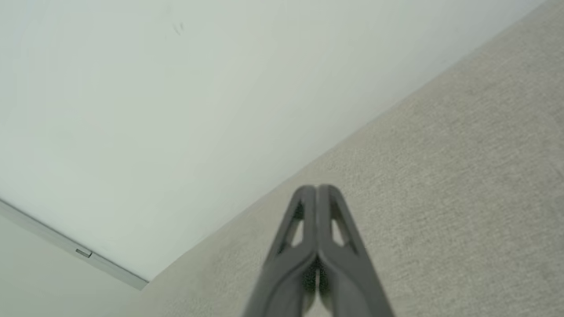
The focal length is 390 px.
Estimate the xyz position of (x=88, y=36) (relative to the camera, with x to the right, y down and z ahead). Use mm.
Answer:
(-319, -202, 666)

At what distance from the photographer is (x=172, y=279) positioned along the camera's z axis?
627 millimetres

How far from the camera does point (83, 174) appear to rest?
2.816ft

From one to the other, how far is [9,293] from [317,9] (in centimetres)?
90.3

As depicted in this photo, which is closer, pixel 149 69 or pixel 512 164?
pixel 512 164

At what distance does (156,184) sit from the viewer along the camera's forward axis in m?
0.840

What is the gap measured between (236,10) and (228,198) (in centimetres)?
38.7

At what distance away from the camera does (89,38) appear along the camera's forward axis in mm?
667

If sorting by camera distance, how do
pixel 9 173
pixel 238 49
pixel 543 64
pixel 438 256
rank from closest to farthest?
1. pixel 438 256
2. pixel 543 64
3. pixel 238 49
4. pixel 9 173

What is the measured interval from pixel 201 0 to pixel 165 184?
397 millimetres

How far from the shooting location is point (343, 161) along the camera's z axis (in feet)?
1.465

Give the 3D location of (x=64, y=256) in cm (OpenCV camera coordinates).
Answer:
(-54.3, 24.7, 98.8)

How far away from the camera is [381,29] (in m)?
0.566

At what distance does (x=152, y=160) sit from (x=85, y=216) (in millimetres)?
287

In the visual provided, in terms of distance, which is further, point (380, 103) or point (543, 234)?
point (380, 103)

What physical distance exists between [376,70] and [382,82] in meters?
0.024

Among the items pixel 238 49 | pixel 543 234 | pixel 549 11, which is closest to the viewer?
pixel 543 234

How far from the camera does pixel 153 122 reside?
0.745 meters

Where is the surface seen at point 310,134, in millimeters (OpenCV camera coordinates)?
(52, -44, 694)

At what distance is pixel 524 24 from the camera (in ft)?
1.197

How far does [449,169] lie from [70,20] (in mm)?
640

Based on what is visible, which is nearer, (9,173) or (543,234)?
(543,234)

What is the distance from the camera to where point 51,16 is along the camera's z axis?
2.158 feet
